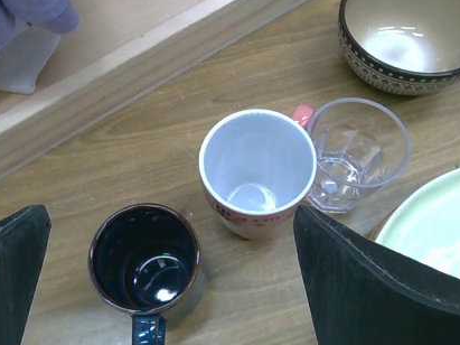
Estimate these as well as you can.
Which way along the left-right axis of the frame is the dark mug at x=144, y=252 from the hand? left
Which side should the gripper move toward to decrease its distance from the small mug at x=256, y=157? right
Moving the small mug at x=256, y=157 toward the dark mug at x=144, y=252: up or down, as seen in the picture? down
